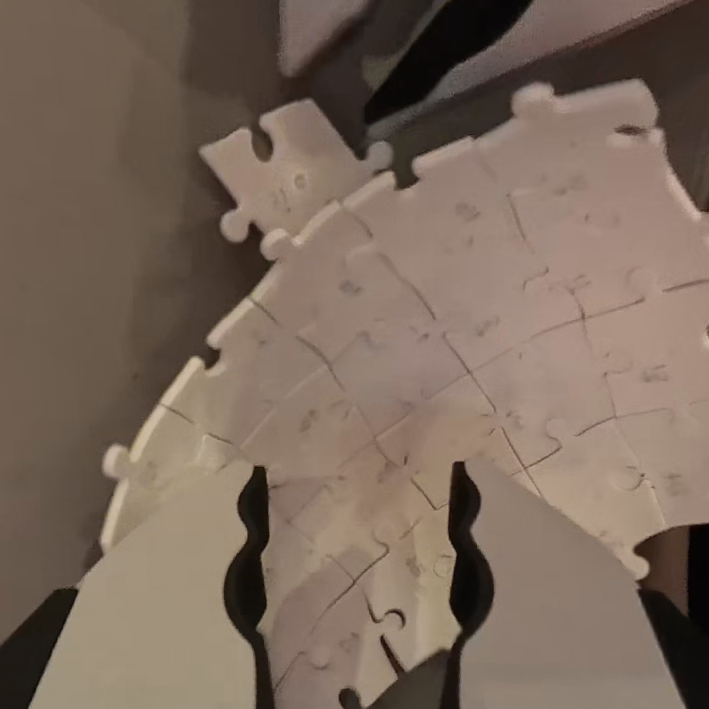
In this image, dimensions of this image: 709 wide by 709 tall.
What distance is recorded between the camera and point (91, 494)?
131mm

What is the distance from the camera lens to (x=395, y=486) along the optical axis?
0.509 ft

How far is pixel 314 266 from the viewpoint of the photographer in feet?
0.41

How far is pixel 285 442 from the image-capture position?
0.14 metres

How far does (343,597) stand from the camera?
14.8 cm

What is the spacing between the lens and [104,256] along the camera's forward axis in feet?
0.43

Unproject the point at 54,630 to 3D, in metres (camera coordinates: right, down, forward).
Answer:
(-0.039, 0.036, 0.078)

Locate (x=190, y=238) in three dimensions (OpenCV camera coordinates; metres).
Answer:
(-0.033, -0.020, 0.138)

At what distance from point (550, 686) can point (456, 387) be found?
86 mm

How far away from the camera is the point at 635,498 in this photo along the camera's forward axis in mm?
145

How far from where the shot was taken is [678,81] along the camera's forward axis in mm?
203

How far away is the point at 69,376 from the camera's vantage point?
5.02 inches

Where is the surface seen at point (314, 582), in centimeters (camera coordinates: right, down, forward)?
(-1.0, 5.5, 14.5)
